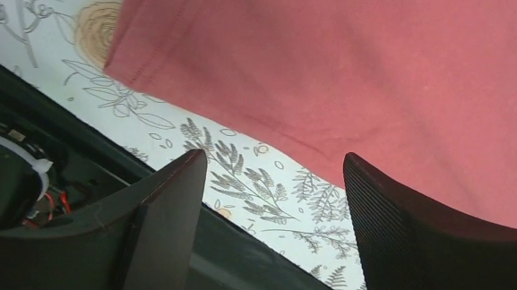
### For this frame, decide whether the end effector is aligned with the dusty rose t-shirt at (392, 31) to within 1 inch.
No.

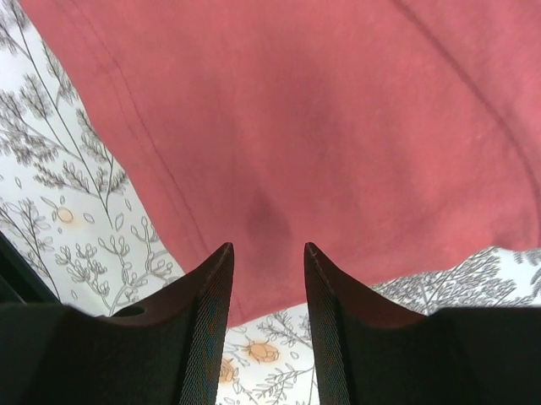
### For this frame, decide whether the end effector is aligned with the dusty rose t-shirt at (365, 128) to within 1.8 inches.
No.

